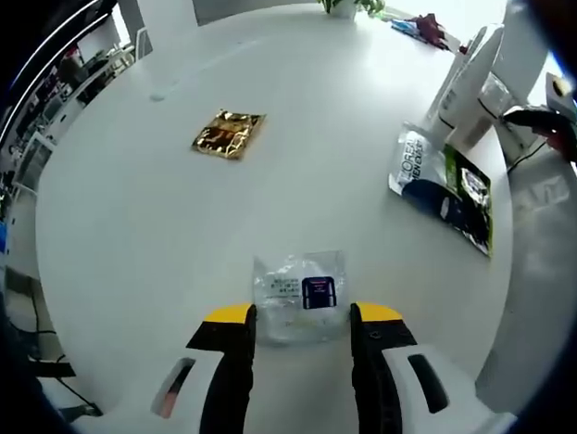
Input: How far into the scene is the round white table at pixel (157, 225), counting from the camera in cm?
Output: 15
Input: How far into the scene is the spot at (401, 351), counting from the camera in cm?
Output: 5
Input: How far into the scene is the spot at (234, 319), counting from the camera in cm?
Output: 9
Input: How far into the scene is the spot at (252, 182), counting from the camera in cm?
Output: 16
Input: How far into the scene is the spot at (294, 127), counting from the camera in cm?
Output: 18
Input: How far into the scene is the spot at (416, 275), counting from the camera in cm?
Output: 13
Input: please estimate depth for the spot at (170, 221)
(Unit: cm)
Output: 15
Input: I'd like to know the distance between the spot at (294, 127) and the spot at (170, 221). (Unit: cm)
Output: 15
